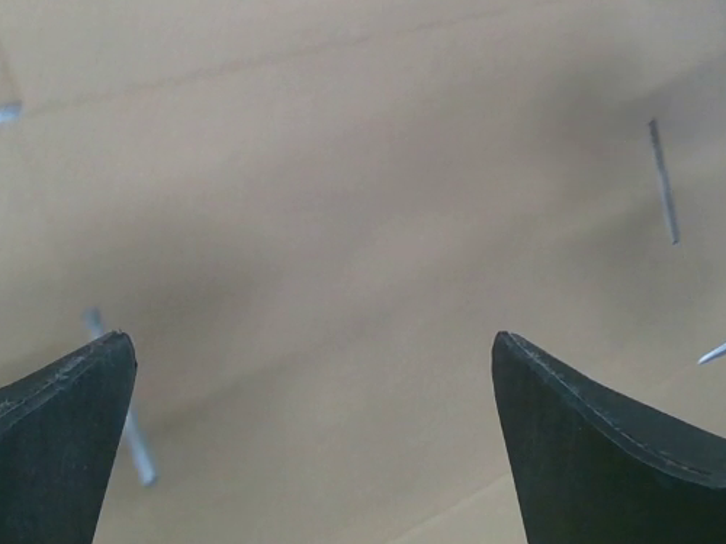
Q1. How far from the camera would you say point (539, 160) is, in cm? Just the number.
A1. 26.7

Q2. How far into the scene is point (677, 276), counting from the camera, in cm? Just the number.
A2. 30.6

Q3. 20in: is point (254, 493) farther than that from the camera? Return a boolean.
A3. False

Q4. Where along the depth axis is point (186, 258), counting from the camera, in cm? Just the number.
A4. 20.2

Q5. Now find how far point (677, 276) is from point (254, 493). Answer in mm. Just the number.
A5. 222

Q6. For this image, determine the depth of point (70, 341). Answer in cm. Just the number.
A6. 18.7

